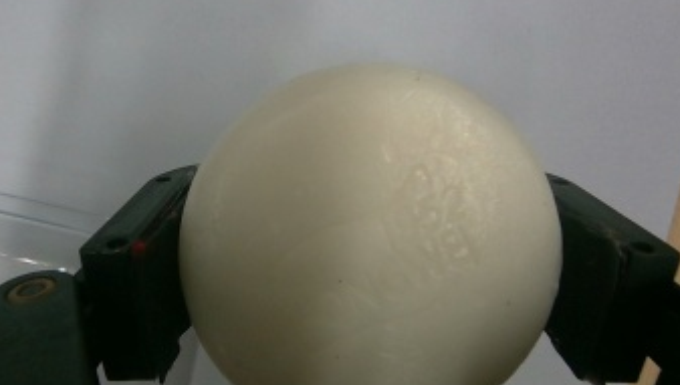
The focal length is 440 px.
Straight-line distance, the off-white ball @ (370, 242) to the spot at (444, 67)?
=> 7.8 cm or so.
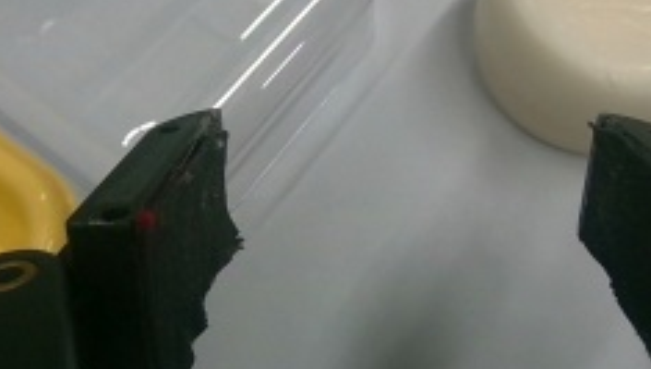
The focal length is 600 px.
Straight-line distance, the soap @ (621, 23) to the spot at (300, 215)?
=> 8.8 cm or so.
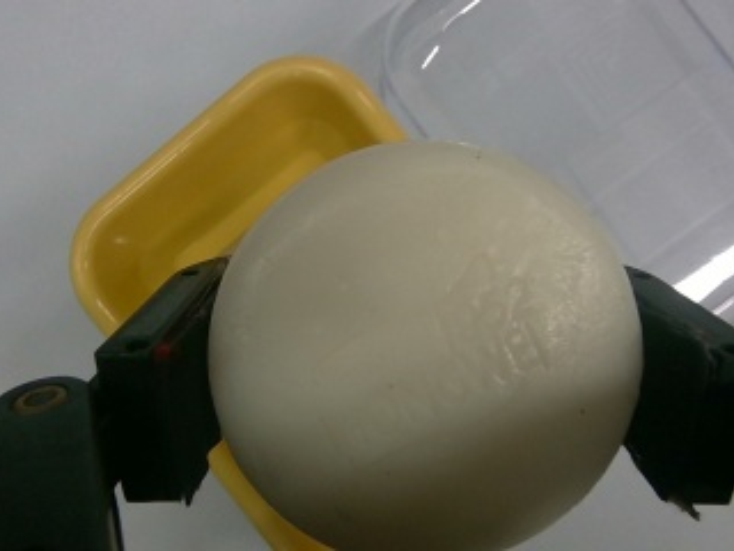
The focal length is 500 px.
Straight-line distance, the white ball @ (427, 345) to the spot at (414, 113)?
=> 11.3 cm or so.
